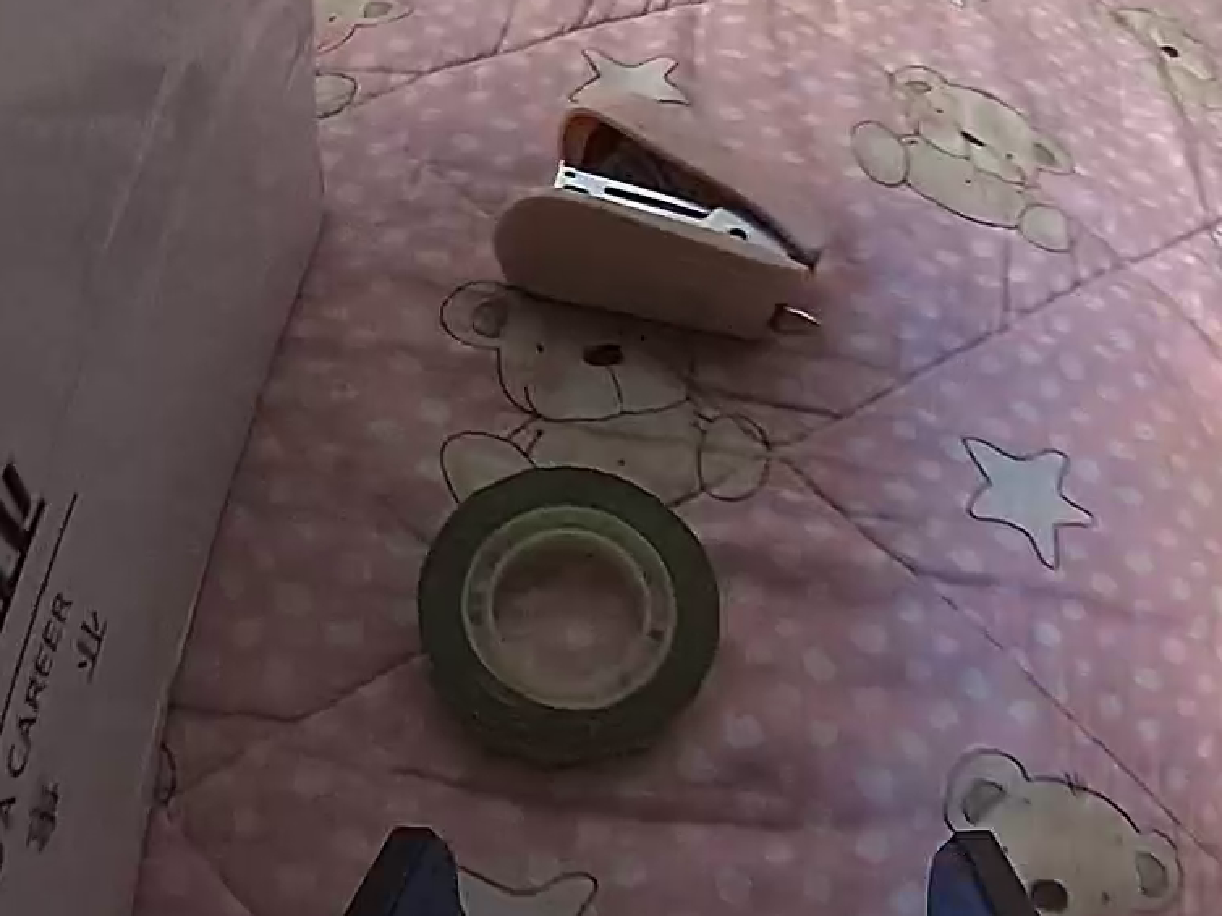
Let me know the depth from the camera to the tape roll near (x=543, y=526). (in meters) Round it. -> 0.16 m, roughly.
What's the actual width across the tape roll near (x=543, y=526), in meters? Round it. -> Just about 0.05 m.
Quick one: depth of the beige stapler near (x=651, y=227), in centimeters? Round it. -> About 17 cm.
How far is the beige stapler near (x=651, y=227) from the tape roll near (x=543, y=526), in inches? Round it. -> They're about 2 in apart.
